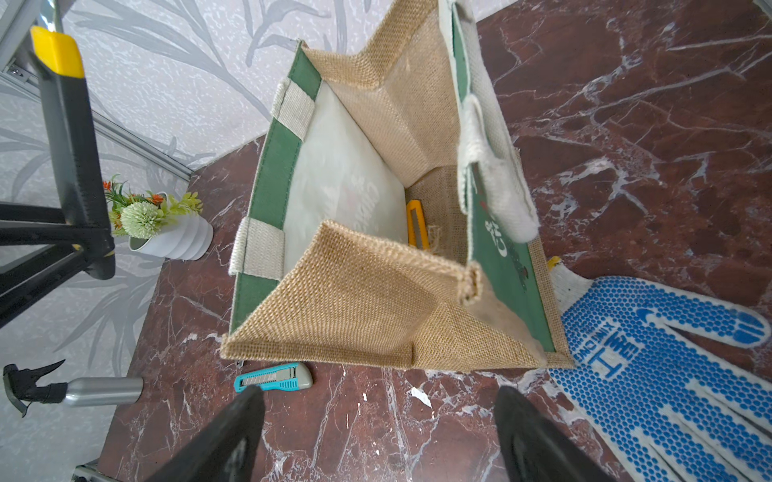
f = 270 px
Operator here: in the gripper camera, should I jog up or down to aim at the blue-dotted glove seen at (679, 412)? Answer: Down
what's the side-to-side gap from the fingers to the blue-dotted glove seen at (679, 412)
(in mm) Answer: Right: 238 mm
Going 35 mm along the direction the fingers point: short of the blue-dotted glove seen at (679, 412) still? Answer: Yes
